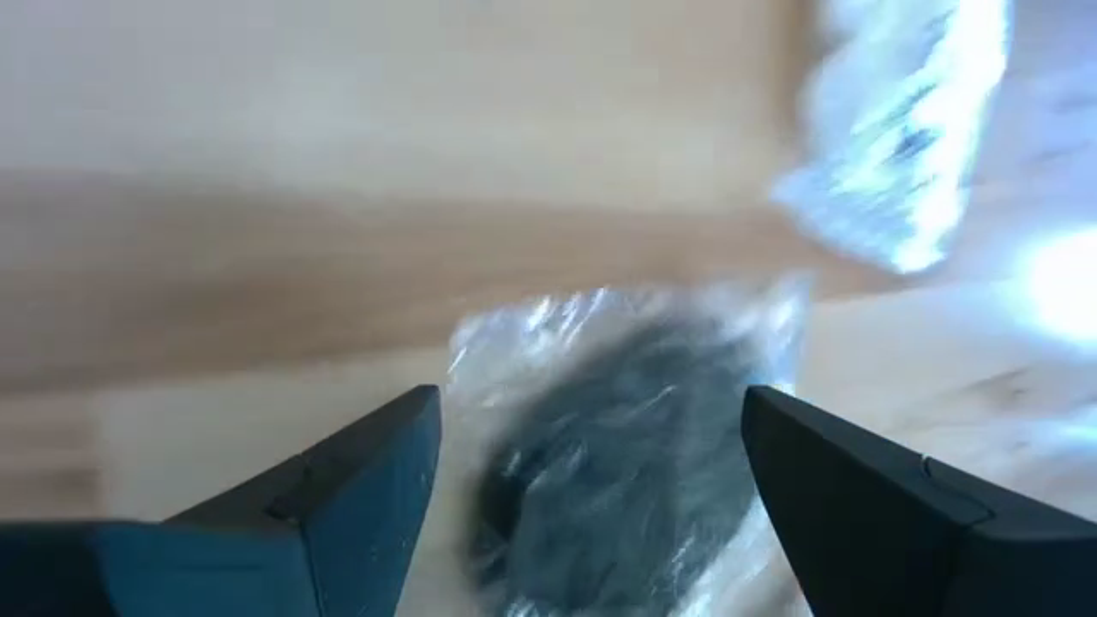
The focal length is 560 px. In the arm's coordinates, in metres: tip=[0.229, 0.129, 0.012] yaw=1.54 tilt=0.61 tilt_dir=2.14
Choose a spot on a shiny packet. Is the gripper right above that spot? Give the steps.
Shiny packet: at (909, 127)
Going straight down, the gripper lands at: (544, 393)
Gap right in the picture ≈ 0.104 m
Gap up in the picture ≈ 0.071 m
Picture right, in the arm's axes = (cos(yaw), sin(yaw)) = (cos(1.54), sin(1.54)) = (0.031, 1.000)
Picture up, in the arm's axes = (-sin(yaw), cos(yaw)) = (-1.000, 0.031)
Move = gap right * picture right + gap up * picture up = 0.104 * (0.031, 1.000) + 0.071 * (-1.000, 0.031) = (-0.068, 0.106) m
New position = tip + move = (0.229, 0.129) + (-0.068, 0.106) = (0.161, 0.235) m
Distance to move = sqrt((-0.068)^2 + 0.106^2) = 0.126 m
Lined up (within 0.02 m)? 0.126 >= 0.02, so no
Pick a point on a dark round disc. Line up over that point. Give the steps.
Dark round disc: at (628, 437)
Going straight down, the gripper lands at: (544, 393)
Gap right in the picture ≈ 0.025 m
Gap up in the picture ≈ -0.014 m
Picture right, in the arm's axes = (cos(yaw), sin(yaw)) = (cos(1.54), sin(1.54)) = (0.031, 1.000)
Picture up, in the arm's axes = (-sin(yaw), cos(yaw)) = (-1.000, 0.031)
Move = gap right * picture right + gap up * picture up = 0.025 * (0.031, 1.000) + (-0.014) * (-1.000, 0.031) = (0.015, 0.025) m
New position = tip + move = (0.229, 0.129) + (0.015, 0.025) = (0.244, 0.154) m
Distance to move = sqrt(0.015^2 + 0.025^2) = 0.029 m
Already lined up (within 0.02 m)? 0.029 >= 0.02, so no
